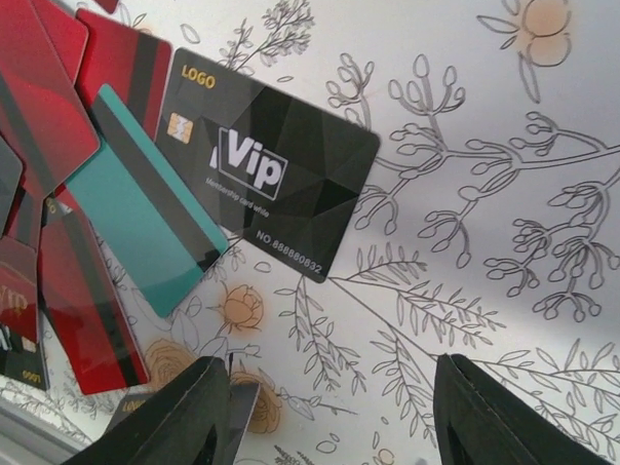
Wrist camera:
To line the thin credit card @ <128, 190> up vertically with the black VIP card @ <270, 159> in the picture, must the thin credit card @ <128, 190> slide to the right?
Yes.
Would a coin placed midway between the black VIP card @ <270, 159> and the red VIP card @ <128, 56> be on the right of the red VIP card @ <128, 56> in the photo?
Yes.
With y measured upward from the image's bottom edge, which of the thin credit card @ <128, 190> or the red VIP card @ <128, 56> comes first when sorting by y ascending?
The thin credit card.
Which vertical line of a 3x3 composition grid lies farther from the red VIP card @ <128, 56>: left or right?
Right.
Suppose the planner mirrors the frame horizontally. Which side, left or right, holds the thin credit card @ <128, 190>?
Right.
